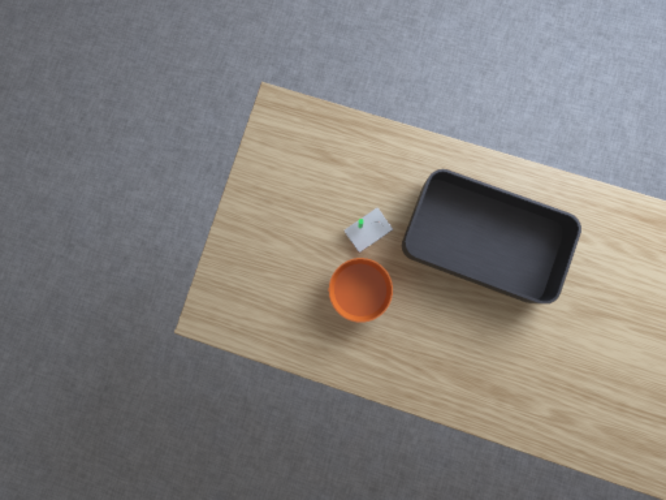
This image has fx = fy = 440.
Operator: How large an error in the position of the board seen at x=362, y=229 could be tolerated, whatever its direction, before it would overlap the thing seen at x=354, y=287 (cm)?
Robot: About 1.6 centimeters
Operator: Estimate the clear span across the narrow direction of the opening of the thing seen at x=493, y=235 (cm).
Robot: About 16.1 centimeters
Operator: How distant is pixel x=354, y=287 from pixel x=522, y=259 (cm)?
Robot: About 32.4 centimeters
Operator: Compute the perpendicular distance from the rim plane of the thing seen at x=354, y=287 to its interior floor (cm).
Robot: About 4.0 centimeters
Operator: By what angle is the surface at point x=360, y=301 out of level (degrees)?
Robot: About 0 degrees
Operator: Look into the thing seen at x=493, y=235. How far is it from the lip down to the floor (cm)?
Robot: About 5.8 centimeters
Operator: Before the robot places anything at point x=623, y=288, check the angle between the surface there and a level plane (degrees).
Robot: About 0 degrees
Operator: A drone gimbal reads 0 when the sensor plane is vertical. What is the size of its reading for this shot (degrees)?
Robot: About 84 degrees
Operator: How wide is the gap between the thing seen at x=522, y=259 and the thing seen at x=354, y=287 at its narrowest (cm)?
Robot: About 5.1 centimeters
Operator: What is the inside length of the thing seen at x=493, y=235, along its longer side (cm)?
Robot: About 27.7 centimeters
